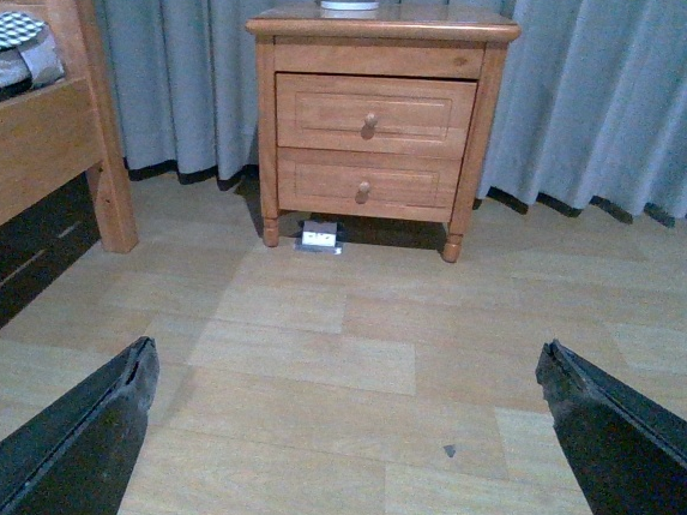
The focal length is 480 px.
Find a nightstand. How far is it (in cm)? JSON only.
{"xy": [377, 100], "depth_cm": 91.2}
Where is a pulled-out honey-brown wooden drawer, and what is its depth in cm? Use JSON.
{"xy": [325, 112], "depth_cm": 93.9}
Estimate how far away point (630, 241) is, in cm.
117.9
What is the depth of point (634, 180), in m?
1.202
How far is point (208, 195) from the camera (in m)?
1.402
